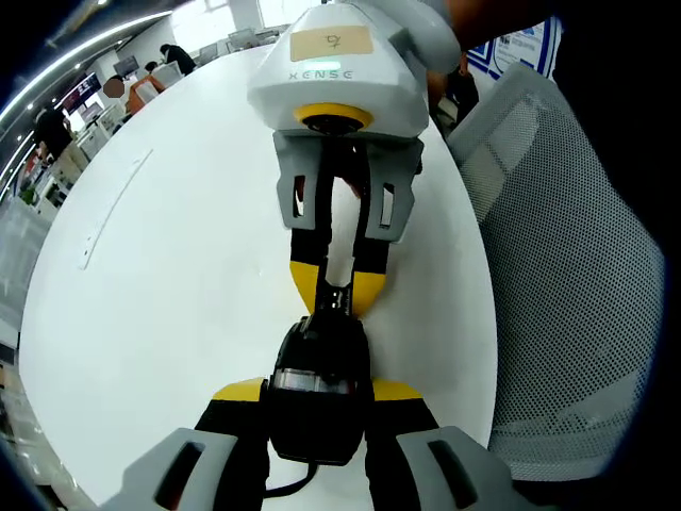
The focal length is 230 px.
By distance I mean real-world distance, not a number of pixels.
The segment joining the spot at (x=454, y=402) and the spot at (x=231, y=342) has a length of 19.7 centimetres.
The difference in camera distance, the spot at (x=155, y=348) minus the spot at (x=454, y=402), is 3.0 centimetres.
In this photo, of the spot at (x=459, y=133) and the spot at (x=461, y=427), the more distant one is the spot at (x=459, y=133).
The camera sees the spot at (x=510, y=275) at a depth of 18.2 centimetres.
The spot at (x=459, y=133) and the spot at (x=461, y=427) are 38.2 centimetres apart.
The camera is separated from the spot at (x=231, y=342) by 17.4 centimetres.
